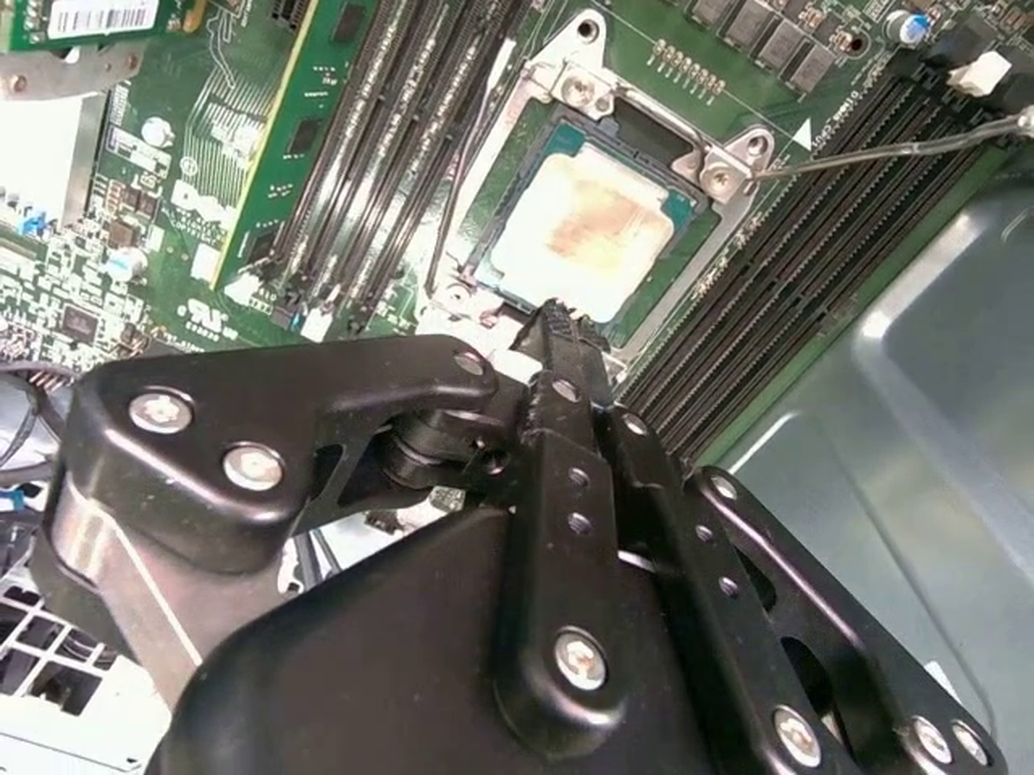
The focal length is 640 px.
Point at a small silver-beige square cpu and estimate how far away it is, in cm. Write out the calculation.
Location: (582, 225)
Opposite edges: (519, 201), (645, 277)
Span in pixels = sqrt((645 - 519)^2 + (277 - 201)^2) = 147 px
Actual span: about 4.3 cm
Distance from the camera = focal length * actual span / span in pixels = 640 * 4.3 / 147 = 18.7 cm
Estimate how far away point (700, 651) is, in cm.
7.5
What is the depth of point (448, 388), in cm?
10.5
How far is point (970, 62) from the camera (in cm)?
15.1
